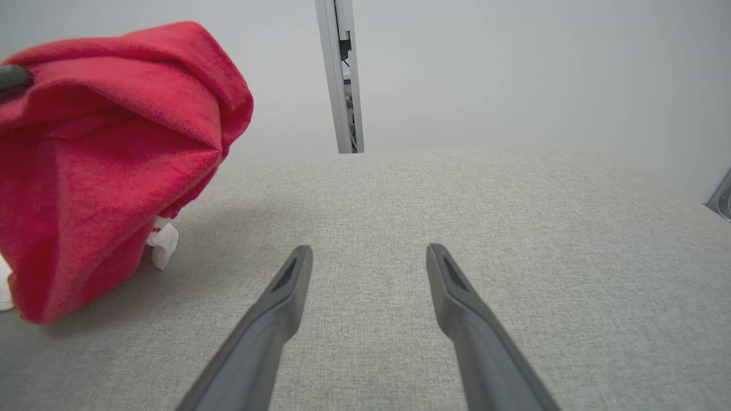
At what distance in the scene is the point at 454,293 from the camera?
0.081 metres

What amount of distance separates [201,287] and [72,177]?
0.108 metres

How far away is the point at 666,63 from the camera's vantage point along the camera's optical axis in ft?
1.775

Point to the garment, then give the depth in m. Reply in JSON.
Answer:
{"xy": [103, 142], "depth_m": 0.139}

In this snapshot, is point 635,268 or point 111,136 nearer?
point 111,136

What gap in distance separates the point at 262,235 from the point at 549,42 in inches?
25.10

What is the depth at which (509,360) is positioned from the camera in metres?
0.062

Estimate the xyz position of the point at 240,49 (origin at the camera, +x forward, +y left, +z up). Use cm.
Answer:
(57.5, 25.5, 31.9)

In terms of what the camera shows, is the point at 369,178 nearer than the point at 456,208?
No

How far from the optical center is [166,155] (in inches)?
5.90

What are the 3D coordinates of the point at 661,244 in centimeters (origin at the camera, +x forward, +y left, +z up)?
(22.1, -24.4, -3.4)

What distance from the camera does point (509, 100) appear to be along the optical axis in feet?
1.977

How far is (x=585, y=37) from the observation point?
53.0 cm

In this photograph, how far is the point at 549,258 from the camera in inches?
8.33

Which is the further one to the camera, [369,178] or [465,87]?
[465,87]

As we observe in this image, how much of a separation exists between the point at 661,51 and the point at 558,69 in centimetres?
20.6

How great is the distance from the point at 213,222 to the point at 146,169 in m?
0.138

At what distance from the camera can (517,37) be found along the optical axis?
0.538 m
